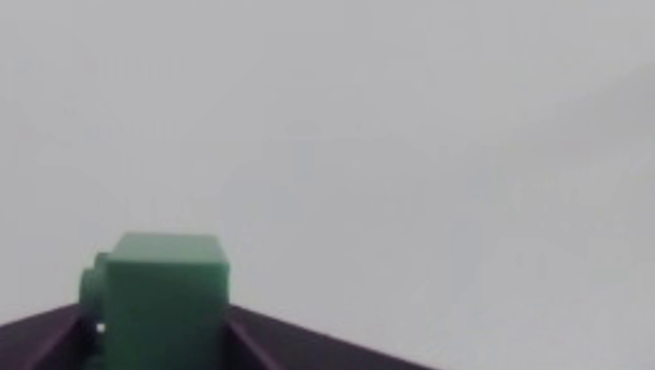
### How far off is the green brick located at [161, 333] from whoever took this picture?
8.8 cm

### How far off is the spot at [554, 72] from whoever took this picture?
30.8 cm

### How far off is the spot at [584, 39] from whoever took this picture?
32.3 cm

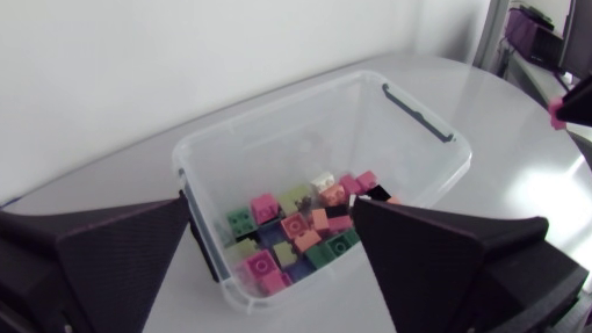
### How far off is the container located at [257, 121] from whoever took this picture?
28.6 cm

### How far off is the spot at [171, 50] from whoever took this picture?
41.6 cm

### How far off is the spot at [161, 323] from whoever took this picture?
28.1 cm

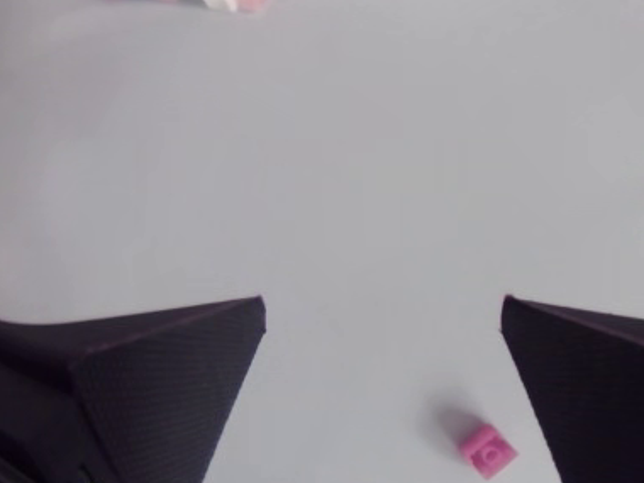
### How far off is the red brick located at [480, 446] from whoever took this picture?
23.7 cm

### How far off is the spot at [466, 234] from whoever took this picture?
27.4 cm

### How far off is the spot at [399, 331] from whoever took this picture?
27.1 cm

